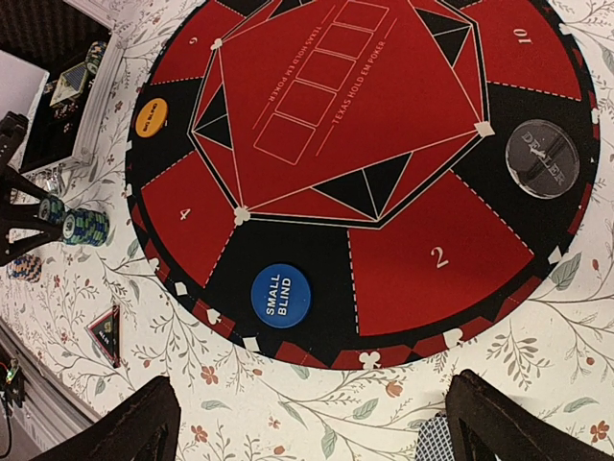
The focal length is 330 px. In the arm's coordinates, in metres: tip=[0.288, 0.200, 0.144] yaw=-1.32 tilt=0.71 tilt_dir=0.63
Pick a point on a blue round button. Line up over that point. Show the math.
Blue round button: at (280, 288)
Spot straight below the gripper: (370, 341)
Gap right in the picture ≈ -0.064 m
Gap up in the picture ≈ 0.039 m
Picture right, in the arm's axes = (cos(yaw), sin(yaw)) = (cos(-1.32), sin(-1.32)) = (0.248, -0.969)
Picture up, in the arm's axes = (-sin(yaw), cos(yaw)) = (0.969, 0.248)
Move = gap right × picture right + gap up × picture up = -0.064 × (0.248, -0.969) + 0.039 × (0.969, 0.248) = (0.022, 0.072) m
New position = tip + move = (0.288, 0.200) + (0.022, 0.072) = (0.310, 0.272) m
Distance to move = √(0.022² + 0.072²) = 0.075 m
Already lined up (within 0.02 m)? 0.075 ≥ 0.02, so no
